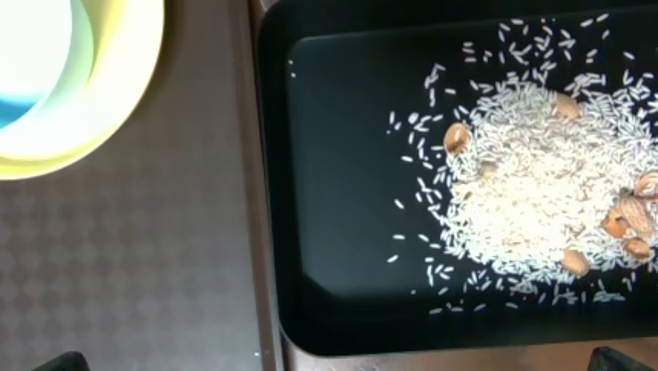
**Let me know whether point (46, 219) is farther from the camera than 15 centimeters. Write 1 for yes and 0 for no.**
1

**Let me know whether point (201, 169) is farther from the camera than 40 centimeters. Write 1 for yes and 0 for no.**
0

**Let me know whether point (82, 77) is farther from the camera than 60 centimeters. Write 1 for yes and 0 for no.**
0

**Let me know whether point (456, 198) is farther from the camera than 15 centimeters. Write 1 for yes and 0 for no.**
1

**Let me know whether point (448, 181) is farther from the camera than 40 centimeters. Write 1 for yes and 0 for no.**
0

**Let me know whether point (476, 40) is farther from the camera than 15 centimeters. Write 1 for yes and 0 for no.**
1

